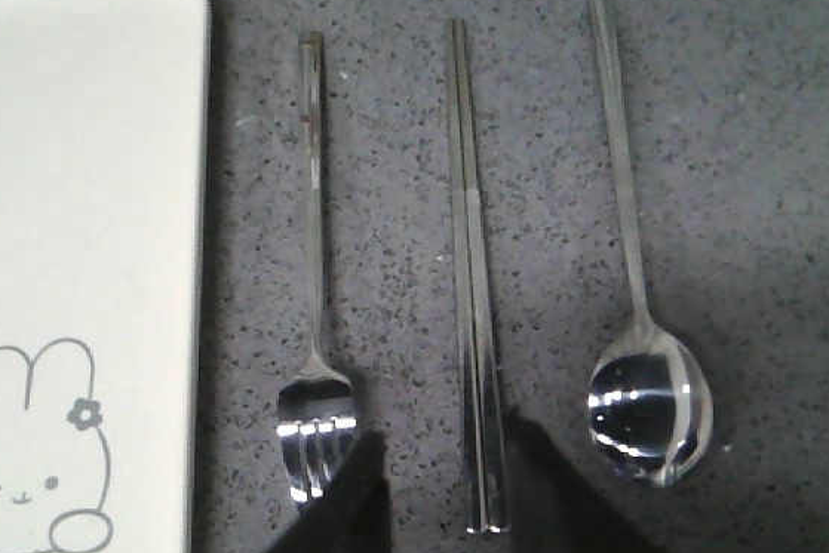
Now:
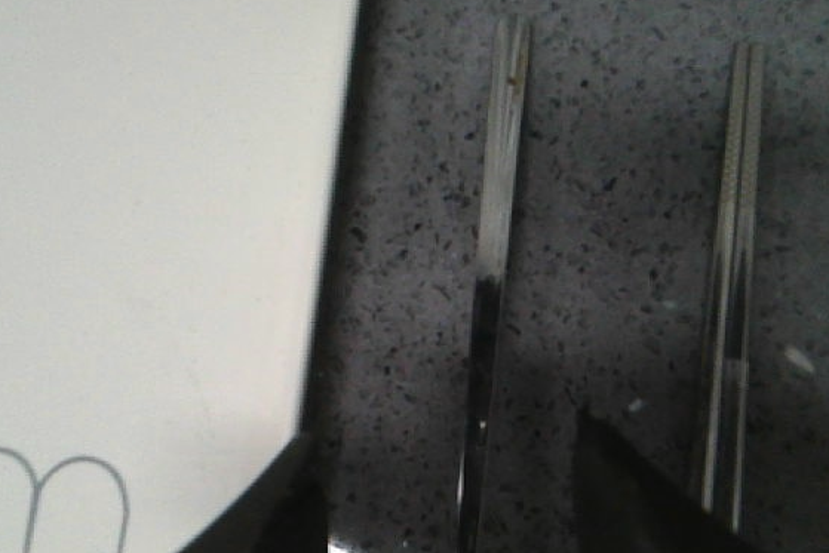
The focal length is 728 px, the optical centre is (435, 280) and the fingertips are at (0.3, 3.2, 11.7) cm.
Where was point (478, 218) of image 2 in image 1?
[304, 148]
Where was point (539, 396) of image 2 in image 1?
[357, 242]
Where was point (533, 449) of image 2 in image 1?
[357, 274]
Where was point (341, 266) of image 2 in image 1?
[220, 193]
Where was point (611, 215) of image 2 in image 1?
[387, 130]
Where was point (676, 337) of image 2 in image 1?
[437, 189]
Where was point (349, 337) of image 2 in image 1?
[230, 233]
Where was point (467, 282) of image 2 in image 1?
[302, 186]
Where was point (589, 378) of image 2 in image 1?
[388, 225]
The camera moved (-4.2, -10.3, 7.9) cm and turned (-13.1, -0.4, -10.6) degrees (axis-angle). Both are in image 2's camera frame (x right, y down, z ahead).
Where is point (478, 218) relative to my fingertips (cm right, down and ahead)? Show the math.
Same point in image 1: (304, 148)
Lens distortion: small
Corrected for the turn = (304, 148) rotated by (13.1, 0.4, 10.6) degrees = (344, -57)
Parallax in y = -57 - 218 = -275 px
Pixels from centre = -57 - 280 = -337 px
Depth = (focal length * move down - pixels from centre * move ahead) / parallax = (728 * (-10.3) - (-337) * 7.9) / (-275) = (-7498.4 - (-2662.3)) / (-275) = -4836.1 / (-275) = 17.6 cm
Right of the camera = (x - centre x) * depth / focal length = (478 - 435) * 17.6 / 728 = 1.0 cm
Down from the camera = (y - centre y) * depth / focal length = (218 - 280) * 17.6 / 728 = -1.5 cm
Offset = (right, down, depth) - fingertips = (1.0, -1.5, 17.6) - (0.3, 3.2, 11.7) = (0.7, -4.7, 5.9) cm
Would closing now pinch that exact spot? no
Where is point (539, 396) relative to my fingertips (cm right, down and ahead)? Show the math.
Same point in image 1: (357, 242)
Lens distortion: small
Corrected for the turn = (357, 242) rotated by (13.1, 0.4, 10.6) degrees = (383, 57)
Parallax in y = 57 - 396 = -339 px
Pixels from centre = 57 - 280 = -223 px
Depth = (focal length * move down - pixels from centre * move ahead) / parallax = (728 * (-10.3) - (-223) * 7.9) / (-339) = (-7498.4 - (-1761.7)) / (-339) = -5736.7 / (-339) = 16.9 cm
Right of the camera = (x - centre x) * depth / focal length = (539 - 435) * 16.9 / 728 = 2.4 cm
Down from the camera = (y - centre y) * depth / focal length = (396 - 280) * 16.9 / 728 = 2.7 cm
Offset = (right, down, depth) - fingertips = (2.4, 2.7, 16.9) - (0.3, 3.2, 11.7) = (2.1, -0.5, 5.2) cm
Would closing now pinch that exact spot? no
